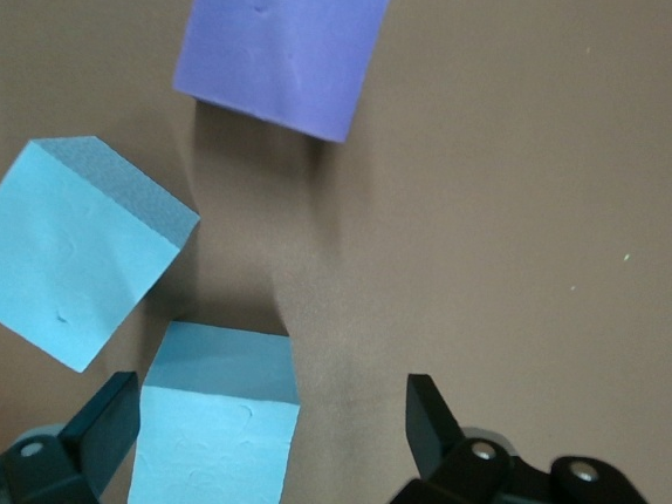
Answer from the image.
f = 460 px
wrist frame vert delta from the tool axis to the light blue block at (x=77, y=233) = 61 mm up
fingertips → the purple cube at (x=286, y=18) = 131 mm
the light blue block at (x=77, y=233) side relative to gripper (left/right) = Left
estimated depth of the light blue block at (x=77, y=233) = 154 mm
